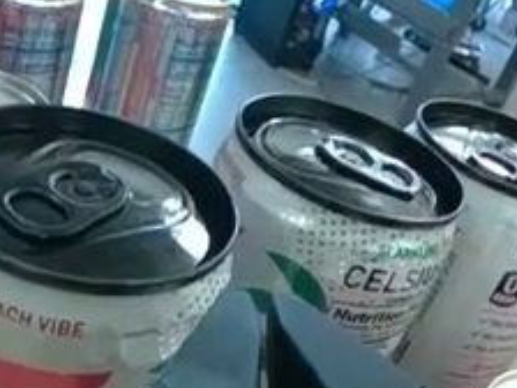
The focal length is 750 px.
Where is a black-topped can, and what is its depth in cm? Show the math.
Pixel: (345, 188)
Endpoints: (218, 160), (446, 267)
Apparent span = sqrt((446 - 218)^2 + (267 - 160)^2) = 252 px
Real span ≈ 5.4 cm
Distance = focal length * real span / apparent span = 750 * 5.4 / 252 = 16.1 cm
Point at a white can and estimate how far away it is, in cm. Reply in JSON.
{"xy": [68, 220], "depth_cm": 12.0}
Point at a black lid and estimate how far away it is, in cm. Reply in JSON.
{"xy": [499, 148], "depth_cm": 20.2}
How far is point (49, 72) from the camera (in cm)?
29.0
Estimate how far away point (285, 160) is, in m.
0.162
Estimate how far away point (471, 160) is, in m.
0.193
